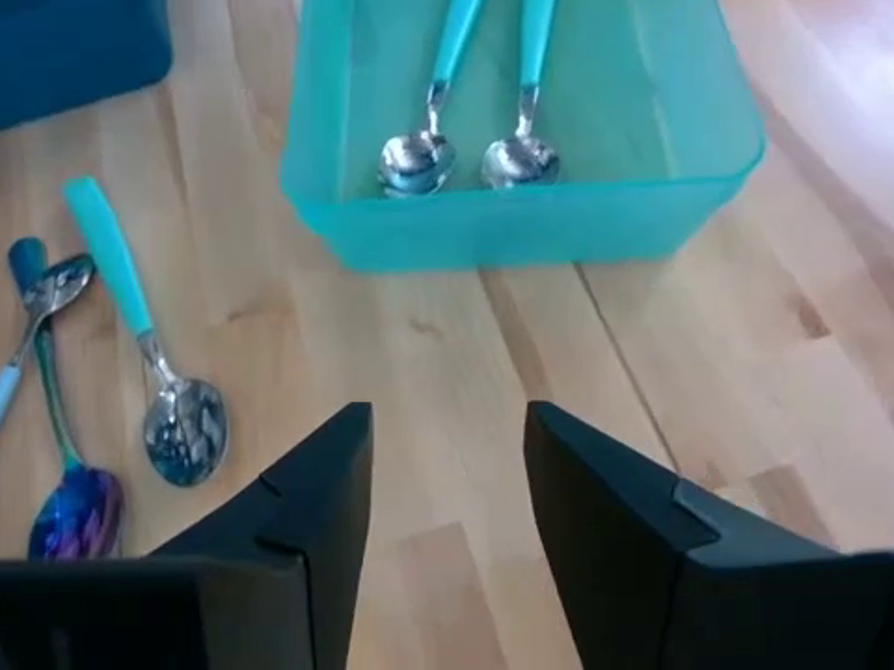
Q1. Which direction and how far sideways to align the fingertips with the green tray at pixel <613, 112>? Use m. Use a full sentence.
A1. The left/right gap between the gripper fingers and the green tray at pixel <613, 112> measures 0.098 m right.

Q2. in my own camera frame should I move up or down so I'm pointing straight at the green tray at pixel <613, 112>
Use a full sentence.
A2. To be aimed dead at the green tray at pixel <613, 112>, I should move in my camera view up.

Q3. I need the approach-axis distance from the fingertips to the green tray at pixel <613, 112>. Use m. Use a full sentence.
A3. Looking down the gripper's axis, the fingertips are behind the green tray at pixel <613, 112> by 0.242 m.

